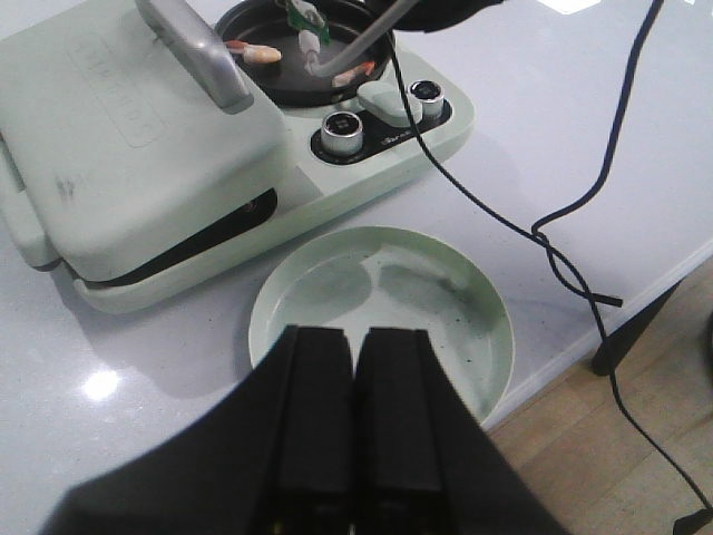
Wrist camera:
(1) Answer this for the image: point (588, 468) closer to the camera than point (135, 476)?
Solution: No
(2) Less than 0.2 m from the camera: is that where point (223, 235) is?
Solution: No
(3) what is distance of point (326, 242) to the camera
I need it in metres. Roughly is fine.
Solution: About 0.43 m
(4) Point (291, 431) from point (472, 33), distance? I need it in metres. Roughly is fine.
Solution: About 0.65 m
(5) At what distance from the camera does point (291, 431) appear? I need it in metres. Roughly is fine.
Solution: About 0.08 m
